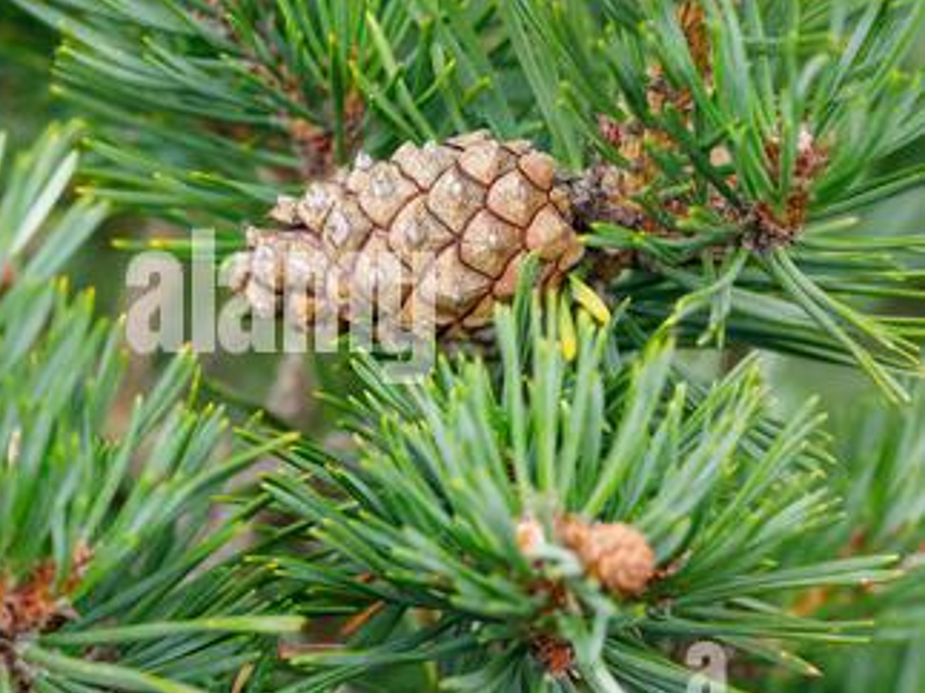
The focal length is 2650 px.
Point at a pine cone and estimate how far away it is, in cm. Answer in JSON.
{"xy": [413, 239], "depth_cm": 36.7}
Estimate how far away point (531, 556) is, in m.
0.32
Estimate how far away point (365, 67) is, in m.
0.39
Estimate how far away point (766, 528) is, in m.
0.33
